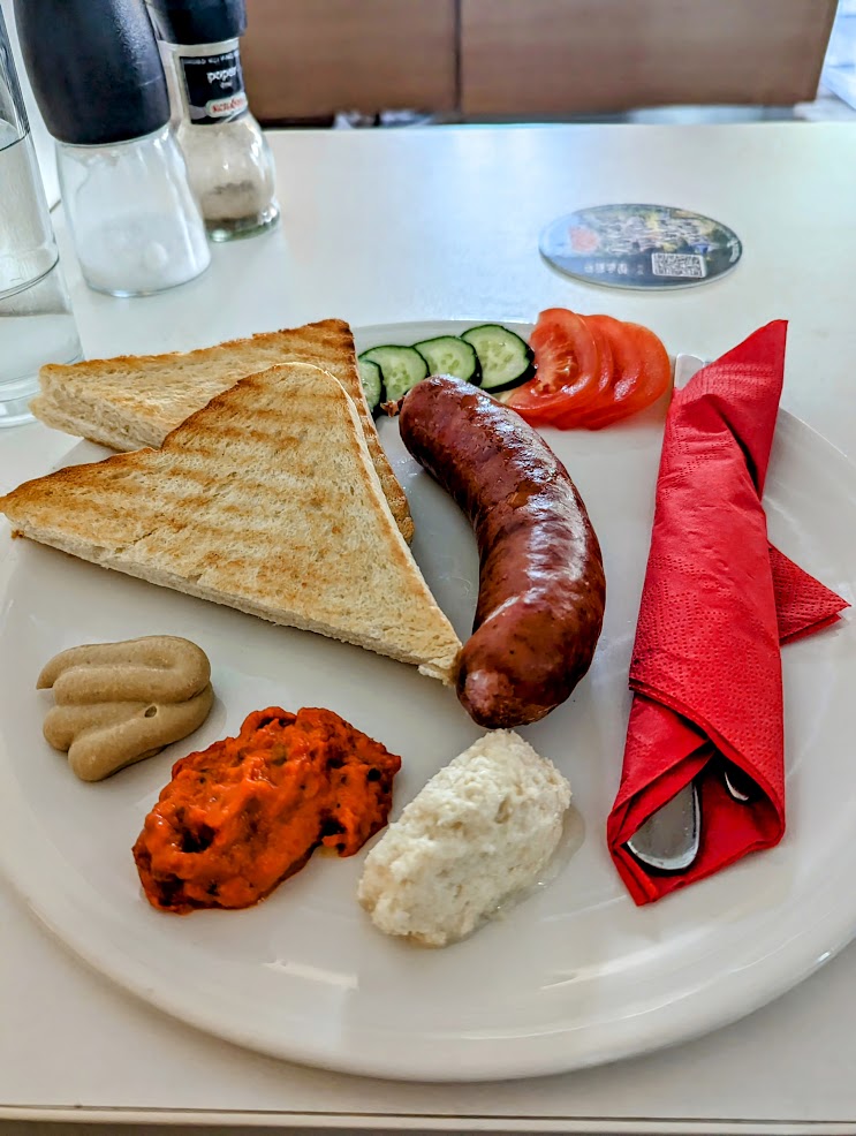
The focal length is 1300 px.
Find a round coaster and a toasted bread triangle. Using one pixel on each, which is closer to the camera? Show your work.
Round coaster: pixel (641, 247), depth ≈ 66.6 cm
Toasted bread triangle: pixel (189, 385), depth ≈ 53.5 cm
Compare the depths: 53.5 < 66.6
Closer to the camera: toasted bread triangle
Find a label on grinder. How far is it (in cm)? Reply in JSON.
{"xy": [213, 86], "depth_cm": 61.4}
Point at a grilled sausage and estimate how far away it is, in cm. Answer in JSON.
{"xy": [514, 552], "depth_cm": 43.2}
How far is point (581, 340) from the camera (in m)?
0.555
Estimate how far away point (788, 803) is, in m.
0.401
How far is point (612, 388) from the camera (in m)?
0.537
